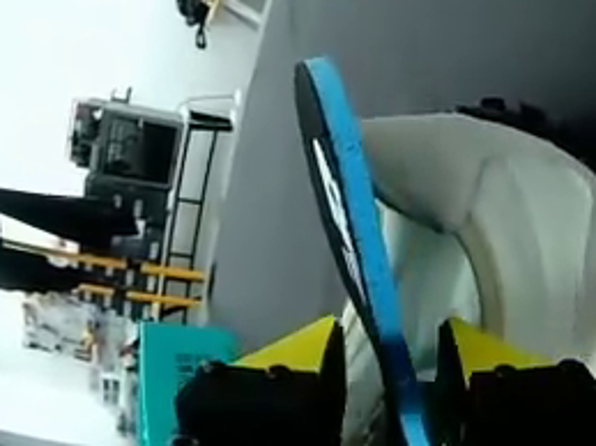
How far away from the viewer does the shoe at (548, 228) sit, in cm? 11.3 cm
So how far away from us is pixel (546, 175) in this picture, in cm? 11.5 cm
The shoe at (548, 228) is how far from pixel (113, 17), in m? 3.063 m
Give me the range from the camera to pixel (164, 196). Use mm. 2698 mm
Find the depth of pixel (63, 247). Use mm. 2479 mm
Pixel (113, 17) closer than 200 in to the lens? Yes
